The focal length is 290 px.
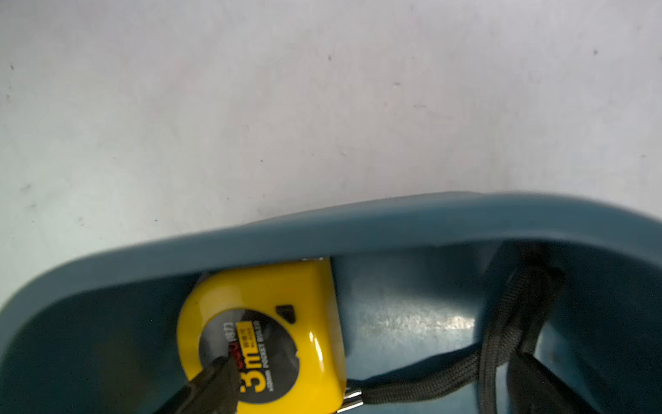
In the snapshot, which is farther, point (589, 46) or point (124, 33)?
point (124, 33)

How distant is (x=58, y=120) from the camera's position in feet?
0.403

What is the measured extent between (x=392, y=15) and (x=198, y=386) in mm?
116

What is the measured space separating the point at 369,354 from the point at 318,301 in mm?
45

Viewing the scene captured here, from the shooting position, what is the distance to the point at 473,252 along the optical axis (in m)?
0.099

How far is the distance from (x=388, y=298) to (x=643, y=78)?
105 mm

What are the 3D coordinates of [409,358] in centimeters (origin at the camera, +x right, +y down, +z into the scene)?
(3.3, 5.8, 11.5)

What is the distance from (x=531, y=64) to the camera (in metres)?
0.081

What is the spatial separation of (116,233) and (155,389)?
62 millimetres

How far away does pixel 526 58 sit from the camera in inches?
3.19

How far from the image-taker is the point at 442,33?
0.085 m

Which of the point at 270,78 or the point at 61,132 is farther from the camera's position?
the point at 61,132

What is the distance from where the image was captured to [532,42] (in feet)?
0.261

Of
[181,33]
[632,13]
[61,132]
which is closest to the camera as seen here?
[632,13]

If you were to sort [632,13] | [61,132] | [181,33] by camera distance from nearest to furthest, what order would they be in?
[632,13], [181,33], [61,132]

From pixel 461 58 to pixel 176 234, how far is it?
0.404ft

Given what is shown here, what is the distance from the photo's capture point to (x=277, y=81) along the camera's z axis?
0.100 metres

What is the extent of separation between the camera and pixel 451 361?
11.2 cm

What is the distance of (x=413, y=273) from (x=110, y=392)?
0.101m

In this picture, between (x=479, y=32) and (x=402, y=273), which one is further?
(x=402, y=273)

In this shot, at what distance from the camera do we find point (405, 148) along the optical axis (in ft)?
0.314

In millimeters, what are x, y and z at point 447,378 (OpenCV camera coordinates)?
(47, 64, 111)

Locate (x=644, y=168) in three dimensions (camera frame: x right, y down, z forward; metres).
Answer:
(0.100, -0.011, 0.081)
